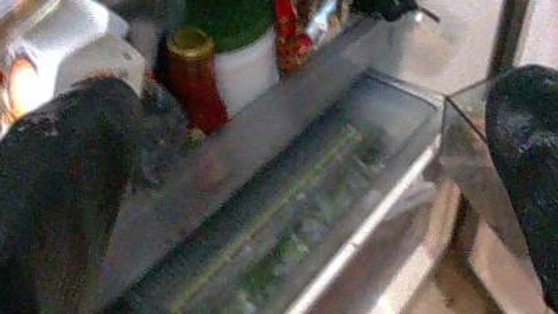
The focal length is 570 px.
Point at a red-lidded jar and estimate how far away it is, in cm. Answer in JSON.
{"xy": [193, 71], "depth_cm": 47.2}
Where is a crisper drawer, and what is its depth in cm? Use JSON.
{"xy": [275, 232], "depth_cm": 56.0}
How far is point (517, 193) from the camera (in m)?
0.089
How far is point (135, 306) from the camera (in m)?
0.499
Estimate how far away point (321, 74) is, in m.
0.612
